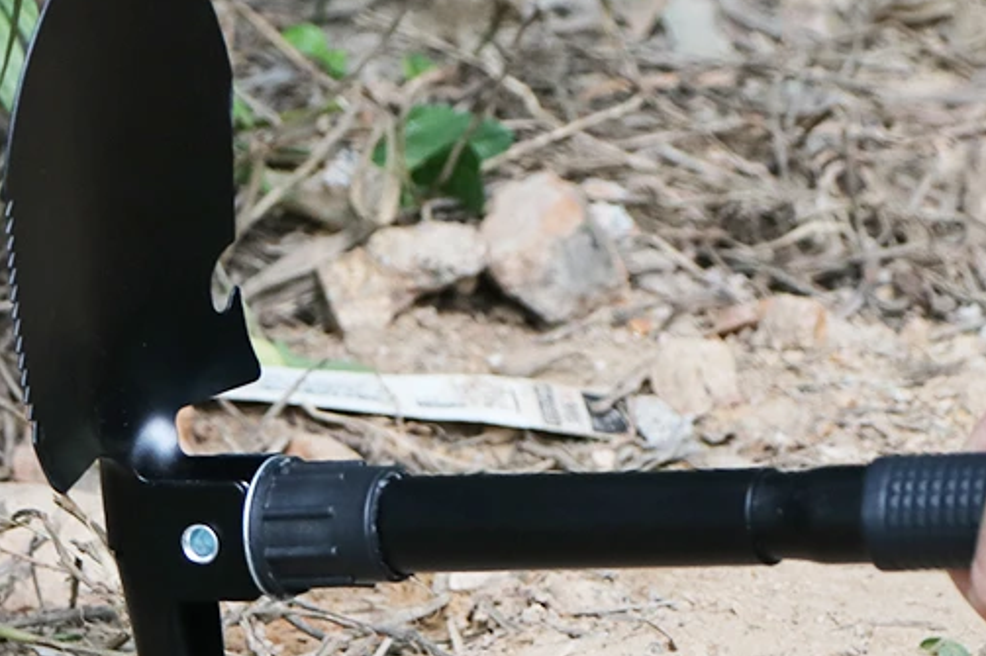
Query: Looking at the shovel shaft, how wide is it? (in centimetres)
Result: 2.1 cm
